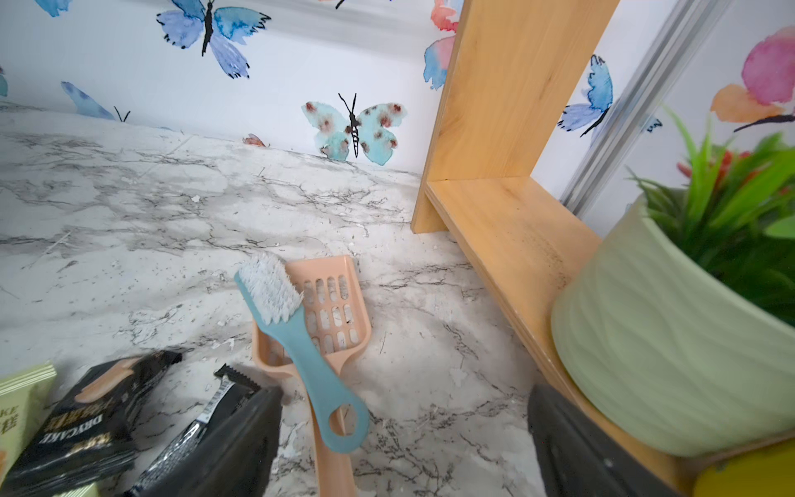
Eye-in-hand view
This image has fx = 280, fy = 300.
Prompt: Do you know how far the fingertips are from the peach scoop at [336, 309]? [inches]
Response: 6.9 in

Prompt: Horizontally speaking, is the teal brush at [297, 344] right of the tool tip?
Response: no

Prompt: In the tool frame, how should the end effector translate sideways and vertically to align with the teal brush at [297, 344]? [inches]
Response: 3.0 in left and 2.4 in down

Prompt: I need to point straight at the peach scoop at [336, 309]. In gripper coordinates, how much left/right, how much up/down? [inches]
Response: 2.4 in left and 3.0 in down

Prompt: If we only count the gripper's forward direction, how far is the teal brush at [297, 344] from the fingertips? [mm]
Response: 88 mm

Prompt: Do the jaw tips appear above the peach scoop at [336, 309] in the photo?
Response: no

